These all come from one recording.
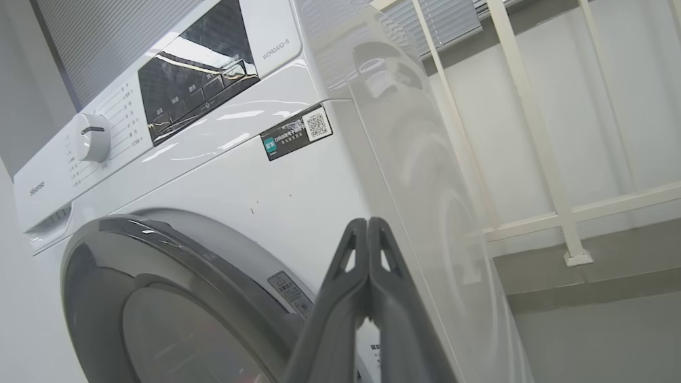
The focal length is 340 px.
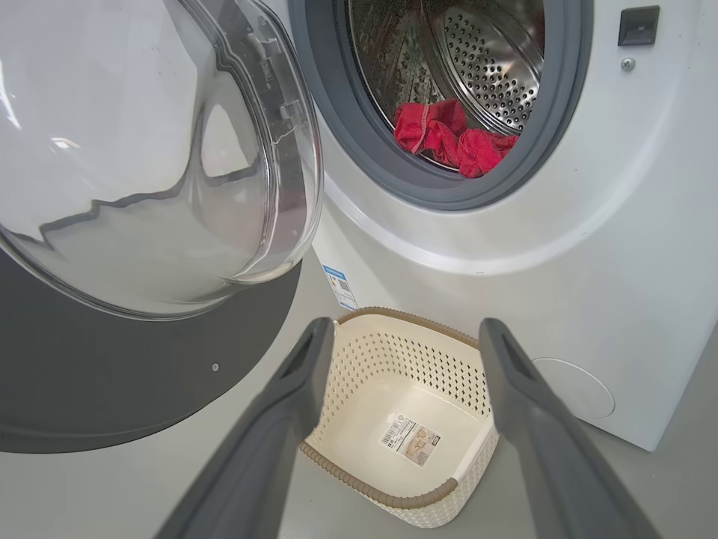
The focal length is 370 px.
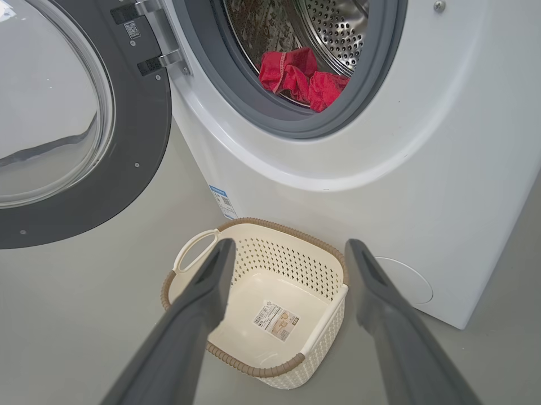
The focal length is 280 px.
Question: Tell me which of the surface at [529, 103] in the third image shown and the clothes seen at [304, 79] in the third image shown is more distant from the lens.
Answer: clothes seen at [304, 79] in the third image shown

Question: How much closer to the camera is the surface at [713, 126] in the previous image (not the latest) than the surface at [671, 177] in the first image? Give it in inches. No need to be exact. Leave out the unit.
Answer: 24

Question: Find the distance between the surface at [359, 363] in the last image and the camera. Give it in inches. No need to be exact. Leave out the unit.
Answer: 16

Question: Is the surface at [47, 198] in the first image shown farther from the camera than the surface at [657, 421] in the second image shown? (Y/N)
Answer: Y

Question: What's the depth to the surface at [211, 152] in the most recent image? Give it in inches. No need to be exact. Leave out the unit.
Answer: 22

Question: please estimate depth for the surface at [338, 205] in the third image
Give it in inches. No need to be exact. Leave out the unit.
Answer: 16

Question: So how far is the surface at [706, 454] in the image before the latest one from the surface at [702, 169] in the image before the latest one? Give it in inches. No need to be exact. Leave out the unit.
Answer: 15

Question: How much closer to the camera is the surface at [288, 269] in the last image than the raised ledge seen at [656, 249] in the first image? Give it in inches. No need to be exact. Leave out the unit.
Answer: 11

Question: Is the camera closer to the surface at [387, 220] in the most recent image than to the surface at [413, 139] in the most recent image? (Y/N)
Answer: N

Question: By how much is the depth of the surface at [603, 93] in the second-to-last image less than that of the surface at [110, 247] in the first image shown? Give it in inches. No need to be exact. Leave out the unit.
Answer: 4

